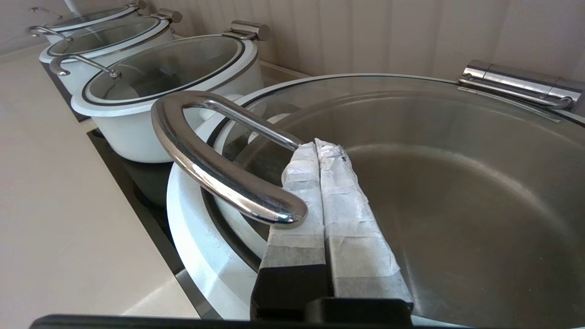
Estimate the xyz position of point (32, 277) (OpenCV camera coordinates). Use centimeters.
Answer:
(-32.6, 13.9, 35.8)

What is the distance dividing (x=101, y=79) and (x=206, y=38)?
24.1cm

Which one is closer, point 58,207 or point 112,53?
point 58,207

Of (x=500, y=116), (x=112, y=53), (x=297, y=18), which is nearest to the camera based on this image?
(x=500, y=116)

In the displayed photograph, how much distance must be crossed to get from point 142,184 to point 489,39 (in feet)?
1.74

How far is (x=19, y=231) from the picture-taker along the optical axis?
42.6cm

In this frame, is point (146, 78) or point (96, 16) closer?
point (146, 78)

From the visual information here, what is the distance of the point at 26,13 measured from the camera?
1.17 meters

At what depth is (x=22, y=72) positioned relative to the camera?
1054 millimetres

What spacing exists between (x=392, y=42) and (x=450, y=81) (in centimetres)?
11.6

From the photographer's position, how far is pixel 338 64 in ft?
1.82

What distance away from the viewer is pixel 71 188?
49.2 cm

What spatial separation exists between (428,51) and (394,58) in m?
0.06

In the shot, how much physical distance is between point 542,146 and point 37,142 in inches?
34.18

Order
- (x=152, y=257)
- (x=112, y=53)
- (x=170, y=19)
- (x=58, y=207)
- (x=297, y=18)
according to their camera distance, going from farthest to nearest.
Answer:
(x=170, y=19) > (x=112, y=53) > (x=297, y=18) > (x=58, y=207) > (x=152, y=257)

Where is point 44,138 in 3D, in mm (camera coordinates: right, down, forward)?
(-556, -61, 641)

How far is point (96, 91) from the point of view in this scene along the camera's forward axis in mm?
496

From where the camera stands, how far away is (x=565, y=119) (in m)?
0.27

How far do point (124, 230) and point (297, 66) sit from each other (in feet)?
1.52

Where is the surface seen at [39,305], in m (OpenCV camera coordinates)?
(-0.289, 0.158, 0.327)

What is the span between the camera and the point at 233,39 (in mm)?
613

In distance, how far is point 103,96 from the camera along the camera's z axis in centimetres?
49.2

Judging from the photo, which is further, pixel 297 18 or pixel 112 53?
pixel 112 53
